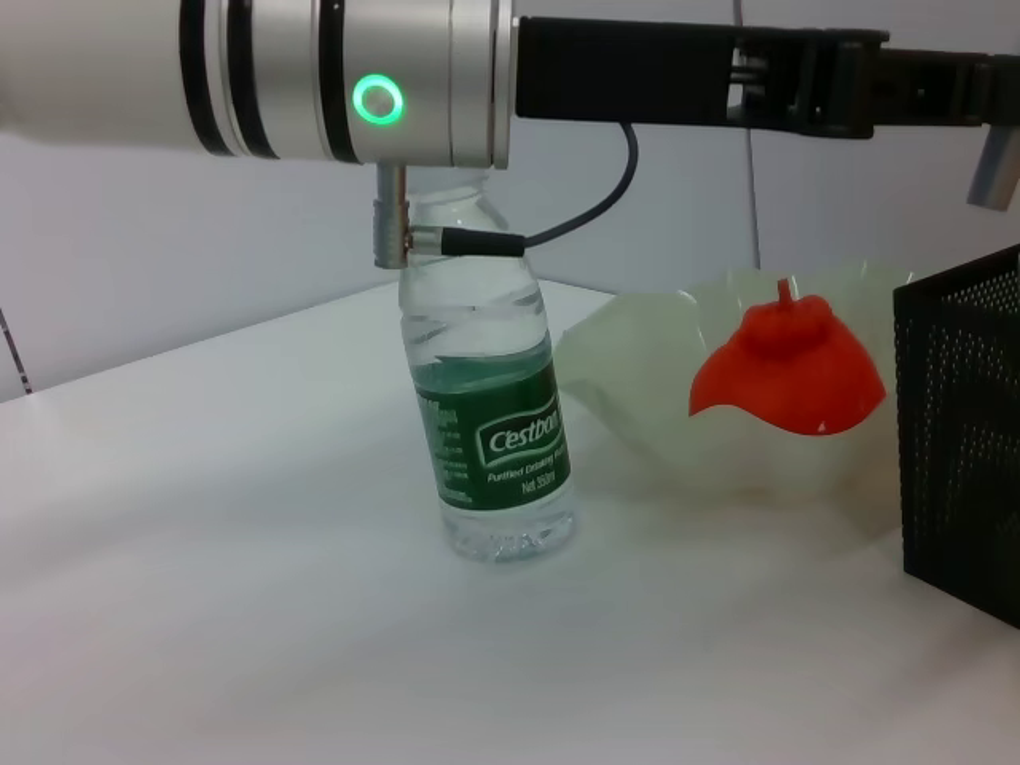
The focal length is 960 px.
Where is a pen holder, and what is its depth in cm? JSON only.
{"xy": [958, 317], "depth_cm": 30.5}
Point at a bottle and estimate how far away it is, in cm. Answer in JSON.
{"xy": [475, 327], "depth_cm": 38.0}
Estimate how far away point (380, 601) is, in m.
0.414
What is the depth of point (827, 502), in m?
0.421
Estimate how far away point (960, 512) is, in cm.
33.2
